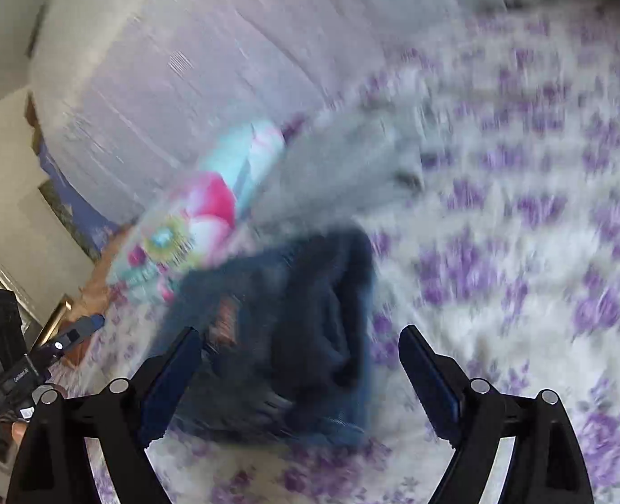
Question: What is the depth value of the point at (x=451, y=344)? Give it in mm. Digits only.
Answer: 150

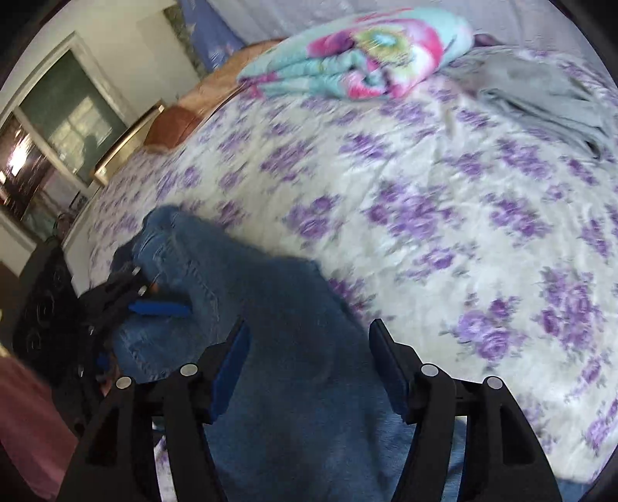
Question: What is the depth value of the point at (x=261, y=68)? Give it in mm. Digits only.
Answer: 375

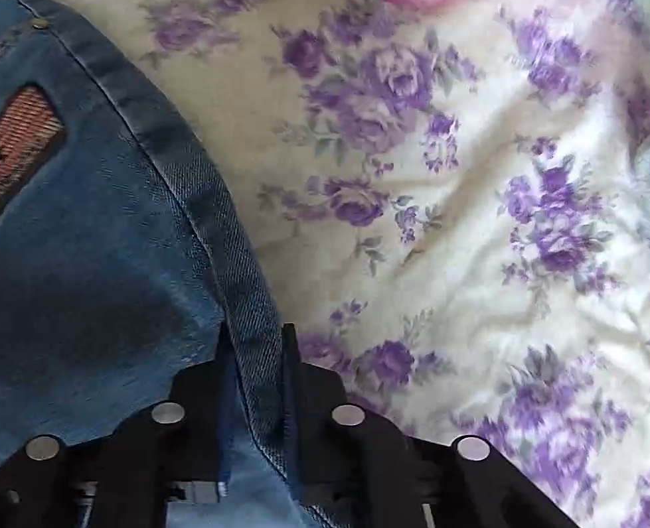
Question: What is the depth value of the point at (x=155, y=462)? Give it in mm. Digits only.
Answer: 61

